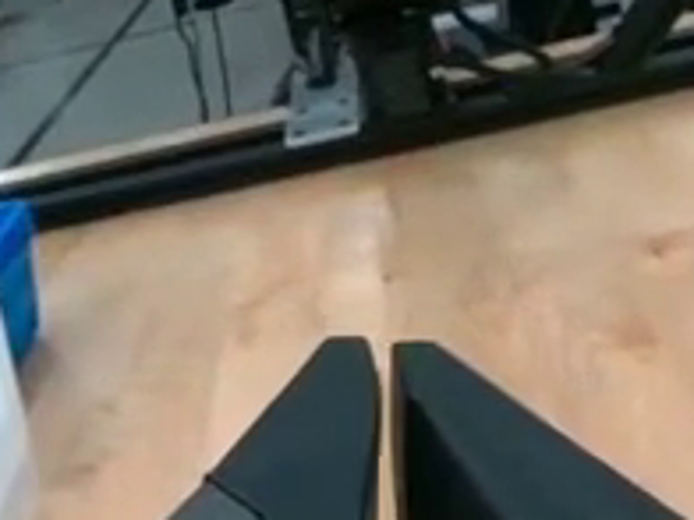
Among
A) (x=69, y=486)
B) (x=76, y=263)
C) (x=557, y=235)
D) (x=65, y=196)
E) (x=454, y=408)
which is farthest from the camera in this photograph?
(x=65, y=196)

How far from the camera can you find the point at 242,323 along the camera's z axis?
1.870ft

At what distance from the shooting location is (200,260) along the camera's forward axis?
659mm

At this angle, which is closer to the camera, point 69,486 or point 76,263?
point 69,486

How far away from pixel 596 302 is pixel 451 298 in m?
0.069

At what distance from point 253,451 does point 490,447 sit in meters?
0.017

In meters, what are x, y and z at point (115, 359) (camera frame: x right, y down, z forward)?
(-0.115, 0.049, 0.565)

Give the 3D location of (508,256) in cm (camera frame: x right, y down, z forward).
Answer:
(7.8, -0.2, 57.0)

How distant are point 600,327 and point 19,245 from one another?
283mm

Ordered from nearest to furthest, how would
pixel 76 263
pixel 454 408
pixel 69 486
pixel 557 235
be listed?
pixel 454 408
pixel 69 486
pixel 557 235
pixel 76 263

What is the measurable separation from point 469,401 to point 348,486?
19 millimetres

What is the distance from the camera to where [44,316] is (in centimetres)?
63.3

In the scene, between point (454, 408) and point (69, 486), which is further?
point (69, 486)

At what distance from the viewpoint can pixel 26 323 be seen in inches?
22.92

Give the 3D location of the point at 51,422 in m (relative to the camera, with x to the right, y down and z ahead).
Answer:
(-0.135, 0.074, 0.521)

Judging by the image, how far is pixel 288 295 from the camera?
58.9cm

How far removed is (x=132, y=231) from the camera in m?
0.731

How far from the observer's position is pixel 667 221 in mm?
566

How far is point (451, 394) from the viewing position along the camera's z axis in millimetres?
93

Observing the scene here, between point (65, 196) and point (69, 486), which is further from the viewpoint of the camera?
point (65, 196)

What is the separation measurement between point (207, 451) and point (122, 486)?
3.7cm

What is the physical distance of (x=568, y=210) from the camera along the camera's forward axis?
602 millimetres

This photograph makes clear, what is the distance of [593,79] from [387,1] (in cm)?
14.0
